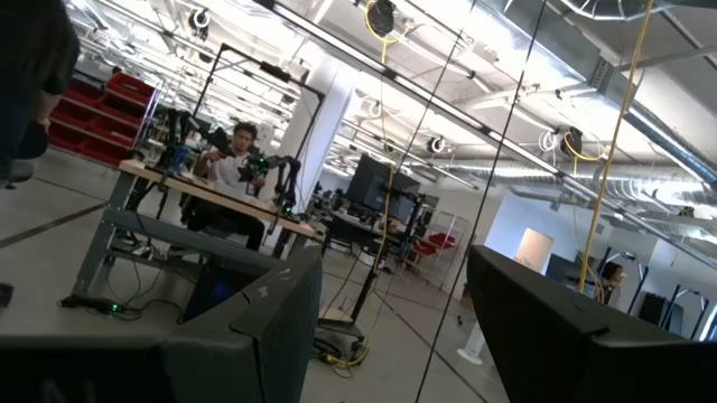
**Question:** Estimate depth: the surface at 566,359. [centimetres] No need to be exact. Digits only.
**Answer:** 6

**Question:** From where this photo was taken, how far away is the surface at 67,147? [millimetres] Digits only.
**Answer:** 3711

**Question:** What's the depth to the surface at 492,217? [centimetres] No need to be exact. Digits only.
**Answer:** 550

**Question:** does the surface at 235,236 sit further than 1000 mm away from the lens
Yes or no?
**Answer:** Yes

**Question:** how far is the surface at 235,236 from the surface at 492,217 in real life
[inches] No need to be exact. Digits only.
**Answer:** 159

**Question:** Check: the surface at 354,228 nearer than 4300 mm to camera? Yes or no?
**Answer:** Yes

